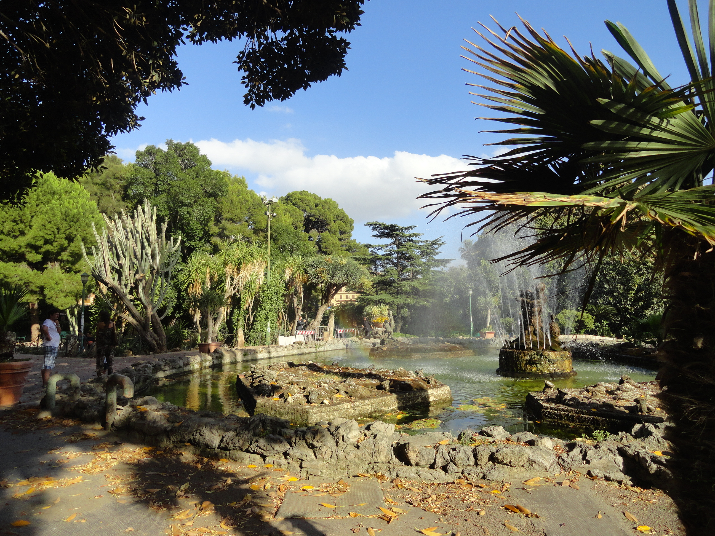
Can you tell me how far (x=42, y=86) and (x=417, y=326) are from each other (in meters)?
31.4

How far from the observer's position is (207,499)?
11.5ft

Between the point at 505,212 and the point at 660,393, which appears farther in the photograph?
the point at 505,212

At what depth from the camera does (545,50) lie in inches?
83.4

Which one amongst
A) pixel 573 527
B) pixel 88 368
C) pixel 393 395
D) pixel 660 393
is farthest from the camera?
pixel 88 368

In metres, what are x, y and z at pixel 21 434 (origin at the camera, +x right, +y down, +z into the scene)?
(-4.18, 2.07, 5.30)

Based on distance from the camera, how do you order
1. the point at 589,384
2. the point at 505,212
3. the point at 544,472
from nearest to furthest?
the point at 505,212 → the point at 544,472 → the point at 589,384

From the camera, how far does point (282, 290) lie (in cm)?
2145

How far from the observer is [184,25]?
6750 millimetres

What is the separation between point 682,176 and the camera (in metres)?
1.98

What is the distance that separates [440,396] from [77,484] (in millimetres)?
6237

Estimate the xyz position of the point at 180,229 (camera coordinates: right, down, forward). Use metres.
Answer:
(-11.10, -2.42, 26.80)

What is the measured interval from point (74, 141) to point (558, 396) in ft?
27.2

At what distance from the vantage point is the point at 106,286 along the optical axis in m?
16.4

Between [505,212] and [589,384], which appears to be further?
[589,384]

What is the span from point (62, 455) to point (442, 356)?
13625 mm

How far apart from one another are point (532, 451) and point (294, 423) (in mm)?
3807

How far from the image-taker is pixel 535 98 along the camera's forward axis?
2.25 metres

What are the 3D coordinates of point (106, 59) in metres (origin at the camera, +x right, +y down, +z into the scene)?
(-3.59, -2.98, 6.10)

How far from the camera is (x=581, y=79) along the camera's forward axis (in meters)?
2.08

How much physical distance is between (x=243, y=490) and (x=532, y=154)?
3.47 m

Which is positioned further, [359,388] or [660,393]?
[359,388]

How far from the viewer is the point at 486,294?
3338 cm
